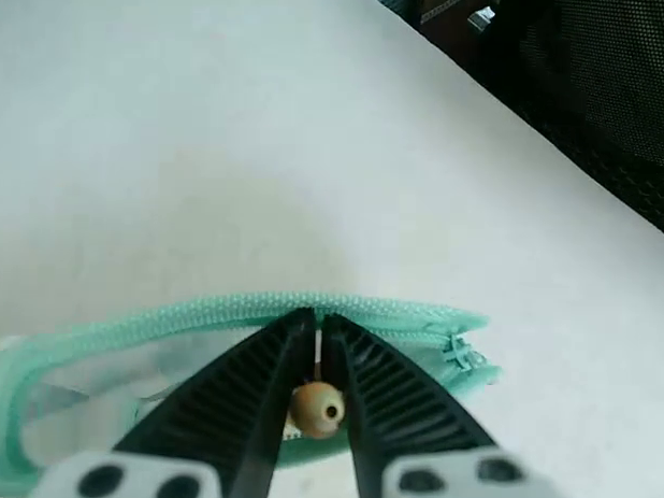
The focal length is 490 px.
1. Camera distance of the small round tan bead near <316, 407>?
~11.7 cm
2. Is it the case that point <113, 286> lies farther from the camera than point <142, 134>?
nope
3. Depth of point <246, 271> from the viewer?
~33.5 cm
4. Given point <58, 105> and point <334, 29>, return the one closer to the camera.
point <58, 105>
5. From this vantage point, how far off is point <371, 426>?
~9.1 cm
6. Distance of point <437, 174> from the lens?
~38.1 cm
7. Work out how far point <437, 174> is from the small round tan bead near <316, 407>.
~29.4 cm
